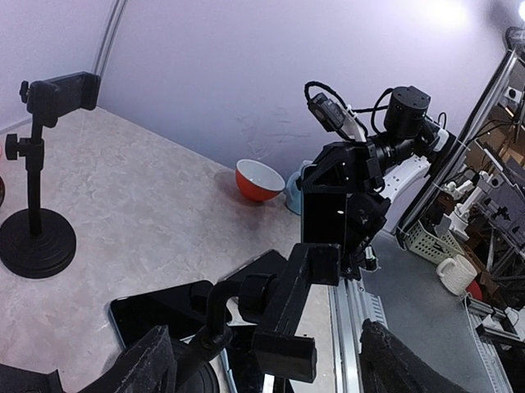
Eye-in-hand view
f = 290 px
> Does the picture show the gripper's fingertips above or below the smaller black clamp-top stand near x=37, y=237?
below
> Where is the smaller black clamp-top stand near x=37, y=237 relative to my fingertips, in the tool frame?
left: 27.8 cm, down: 8.0 cm, forward: 16.8 cm
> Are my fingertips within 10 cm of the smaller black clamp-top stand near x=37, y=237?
no
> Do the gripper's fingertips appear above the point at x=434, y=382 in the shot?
yes
